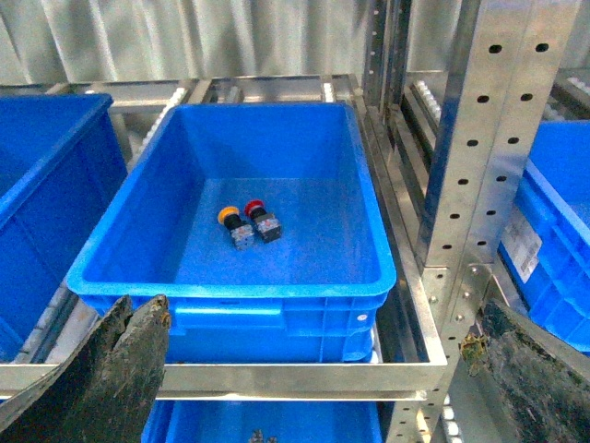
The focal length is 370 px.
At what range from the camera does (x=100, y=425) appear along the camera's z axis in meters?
0.071

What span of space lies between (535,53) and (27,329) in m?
0.690

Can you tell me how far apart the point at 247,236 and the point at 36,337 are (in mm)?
331

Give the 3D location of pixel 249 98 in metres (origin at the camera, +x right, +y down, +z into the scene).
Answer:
(-0.144, -0.399, 1.146)

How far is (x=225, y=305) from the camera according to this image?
1.193ft

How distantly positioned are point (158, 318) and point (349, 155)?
54.7 cm

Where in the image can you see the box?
[230, 286]

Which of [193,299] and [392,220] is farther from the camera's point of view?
[392,220]

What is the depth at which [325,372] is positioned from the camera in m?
0.433

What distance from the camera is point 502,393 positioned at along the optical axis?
90 millimetres

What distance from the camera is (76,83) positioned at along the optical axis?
1180mm

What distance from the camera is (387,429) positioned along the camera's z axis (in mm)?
576

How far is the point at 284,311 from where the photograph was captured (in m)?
0.368

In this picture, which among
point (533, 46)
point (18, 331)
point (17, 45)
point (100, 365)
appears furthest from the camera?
point (17, 45)

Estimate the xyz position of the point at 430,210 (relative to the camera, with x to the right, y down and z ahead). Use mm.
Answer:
(180, -20, 491)

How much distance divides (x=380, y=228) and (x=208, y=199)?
426 mm

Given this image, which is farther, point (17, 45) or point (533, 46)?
point (17, 45)

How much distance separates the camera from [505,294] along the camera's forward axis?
51.4cm
